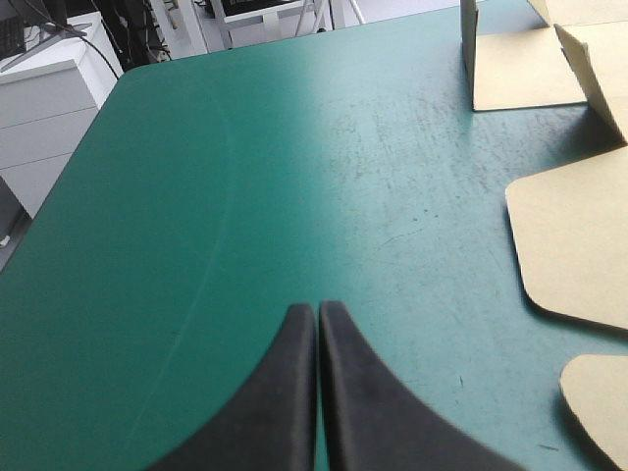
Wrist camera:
What's the additional depth of the spot at pixel column 287, row 255 compared with the spot at pixel column 563, row 357?
[A] 10 centimeters
[B] 30 centimeters
[C] 21 centimeters
[D] 15 centimeters
Answer: A
From where this photo was taken, how far away is the spot at pixel column 229, row 20?
[A] 524 centimeters
[B] 304 centimeters
[C] 904 centimeters
Answer: B
Say which is nearer to the lens: the spot at pixel column 385, row 148 or the spot at pixel column 463, row 57.
[A] the spot at pixel column 463, row 57
[B] the spot at pixel column 385, row 148
Answer: B
Tell me how far into the scene the spot at pixel column 381, row 114 sits, measured from the camera.
[A] 82 centimeters
[B] 52 centimeters
[C] 34 centimeters
Answer: B
How far is the spot at pixel column 463, row 57 to the spot at pixel column 381, row 114?
[A] 4 centimeters
[B] 15 centimeters
[C] 8 centimeters
[D] 30 centimeters
Answer: B
What depth does the camera see the spot at pixel column 479, row 289 at?
[A] 33 centimeters
[B] 18 centimeters
Answer: A
